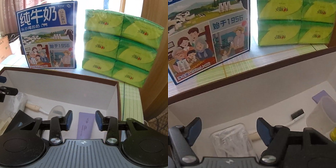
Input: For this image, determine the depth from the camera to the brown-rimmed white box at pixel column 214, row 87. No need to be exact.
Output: about 15 cm
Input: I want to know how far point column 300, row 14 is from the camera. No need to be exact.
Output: about 32 cm
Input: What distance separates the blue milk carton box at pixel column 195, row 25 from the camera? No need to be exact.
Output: about 22 cm
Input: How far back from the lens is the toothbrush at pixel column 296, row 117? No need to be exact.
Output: about 25 cm
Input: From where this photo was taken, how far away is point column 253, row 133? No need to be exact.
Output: about 22 cm
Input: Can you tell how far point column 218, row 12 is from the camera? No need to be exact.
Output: about 23 cm
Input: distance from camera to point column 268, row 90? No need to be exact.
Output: about 21 cm
